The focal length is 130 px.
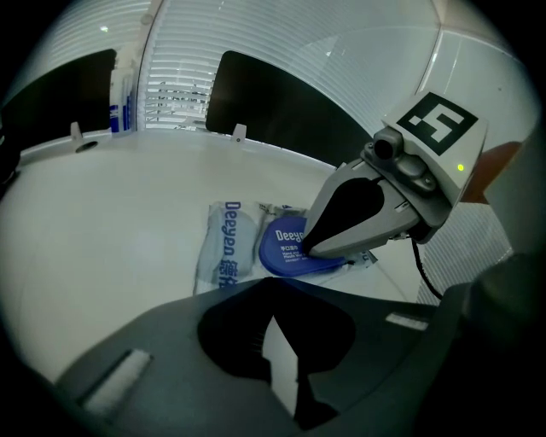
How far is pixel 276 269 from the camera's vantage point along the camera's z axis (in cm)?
12.0

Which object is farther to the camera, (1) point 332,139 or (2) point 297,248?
(1) point 332,139

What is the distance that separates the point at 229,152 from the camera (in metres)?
0.287

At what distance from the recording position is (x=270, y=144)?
417 mm

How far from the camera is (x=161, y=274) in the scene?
0.258 ft

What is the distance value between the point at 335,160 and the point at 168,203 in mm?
667

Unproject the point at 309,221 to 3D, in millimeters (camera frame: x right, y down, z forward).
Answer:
(37, 5, 129)

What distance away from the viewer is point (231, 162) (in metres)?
0.251

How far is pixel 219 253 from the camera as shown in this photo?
0.384 feet

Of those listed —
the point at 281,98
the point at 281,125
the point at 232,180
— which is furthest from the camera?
the point at 281,125

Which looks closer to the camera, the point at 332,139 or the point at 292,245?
the point at 292,245

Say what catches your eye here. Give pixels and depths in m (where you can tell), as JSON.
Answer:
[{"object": "pack", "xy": [226, 248], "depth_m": 0.121}, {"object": "white table", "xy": [102, 222]}]

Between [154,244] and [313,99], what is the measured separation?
1.766 ft

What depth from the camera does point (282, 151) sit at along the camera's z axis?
1.474 ft

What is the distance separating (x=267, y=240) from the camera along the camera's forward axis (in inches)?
5.22

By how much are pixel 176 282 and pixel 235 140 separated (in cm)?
40.3

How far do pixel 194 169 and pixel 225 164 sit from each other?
6.4cm

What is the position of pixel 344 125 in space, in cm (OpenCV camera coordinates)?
(29.8, -38.3, 43.4)
